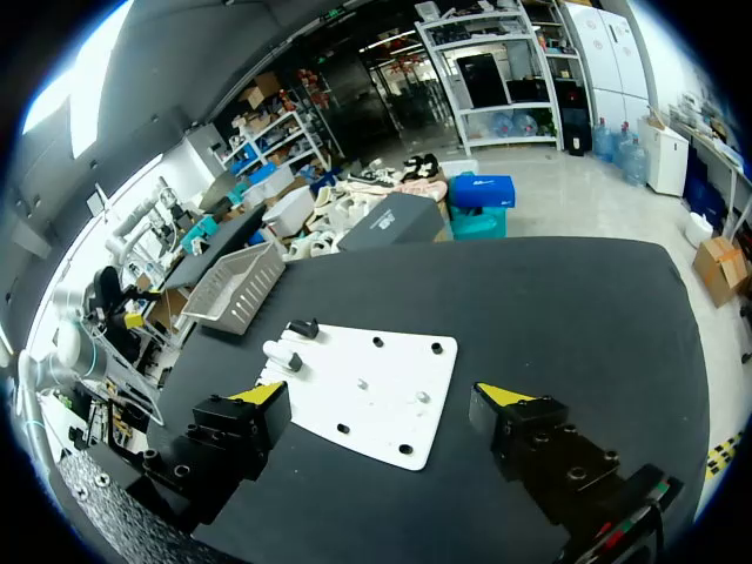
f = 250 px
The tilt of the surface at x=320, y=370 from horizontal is 0°.
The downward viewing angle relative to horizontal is 39°.
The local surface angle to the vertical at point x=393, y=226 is 84°.
